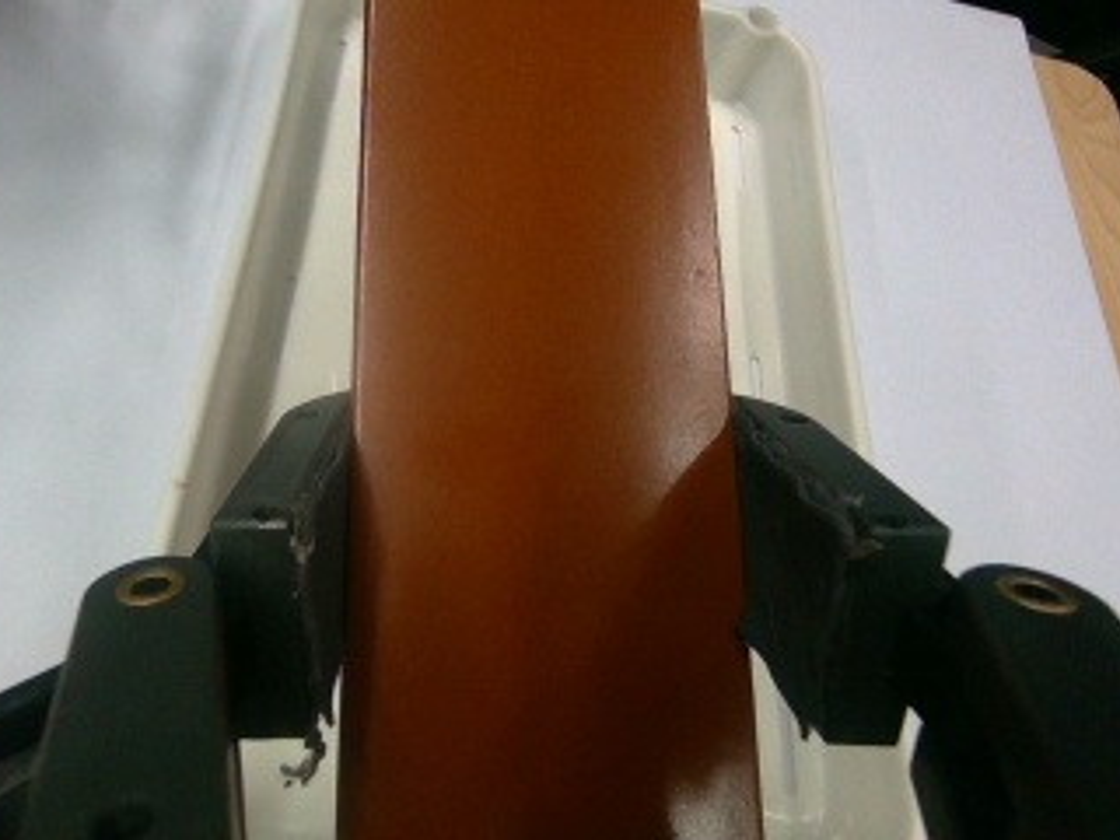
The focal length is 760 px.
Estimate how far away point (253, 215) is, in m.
0.23
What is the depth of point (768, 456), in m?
0.08
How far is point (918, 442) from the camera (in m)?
0.29
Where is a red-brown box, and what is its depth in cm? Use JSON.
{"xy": [537, 351], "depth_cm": 8.5}
